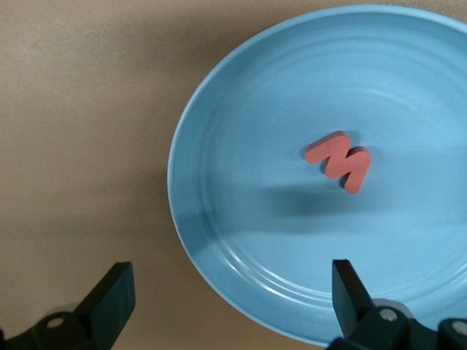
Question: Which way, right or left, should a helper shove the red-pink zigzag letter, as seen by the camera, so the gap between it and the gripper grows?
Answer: right

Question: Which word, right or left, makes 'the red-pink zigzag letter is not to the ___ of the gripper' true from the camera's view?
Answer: left

